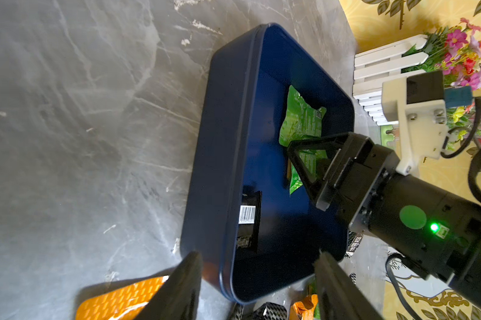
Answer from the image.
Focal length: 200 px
approach-axis distance from the jaw tips to the barcode located at x=248, y=221 (inches):
3
